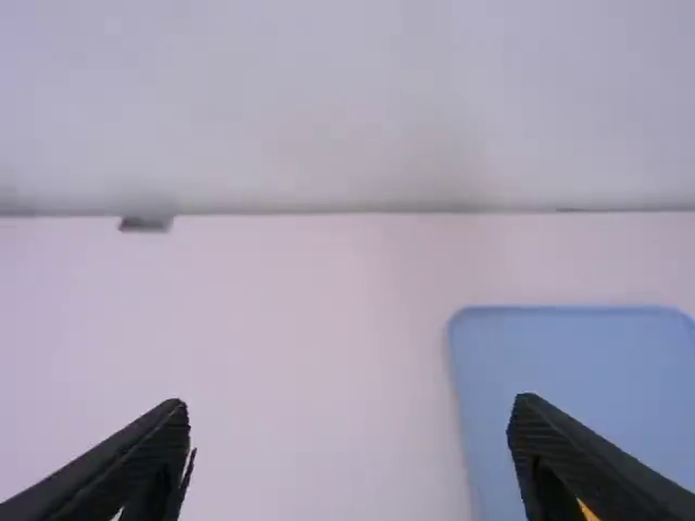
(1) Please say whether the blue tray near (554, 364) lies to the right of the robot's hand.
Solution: Yes
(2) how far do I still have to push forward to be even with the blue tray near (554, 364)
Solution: 10.5 inches
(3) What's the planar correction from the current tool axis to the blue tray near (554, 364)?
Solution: Right by 8.0 inches and down by 7.9 inches
